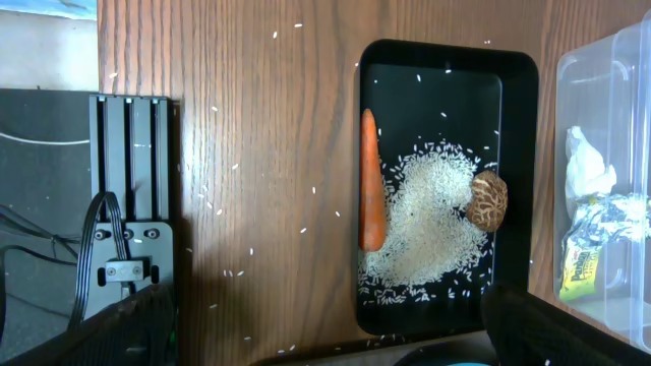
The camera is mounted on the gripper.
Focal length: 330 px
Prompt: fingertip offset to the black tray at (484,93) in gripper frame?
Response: Right 0.168 m; up 0.005 m; forward 0.290 m

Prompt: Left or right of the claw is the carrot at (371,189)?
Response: Right

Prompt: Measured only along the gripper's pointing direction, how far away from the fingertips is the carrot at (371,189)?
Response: 0.206 m

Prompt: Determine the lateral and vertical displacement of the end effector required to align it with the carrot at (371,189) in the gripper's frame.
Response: Right 0.041 m; down 0.069 m

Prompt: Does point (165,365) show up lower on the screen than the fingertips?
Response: Yes

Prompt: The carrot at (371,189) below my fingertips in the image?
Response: No

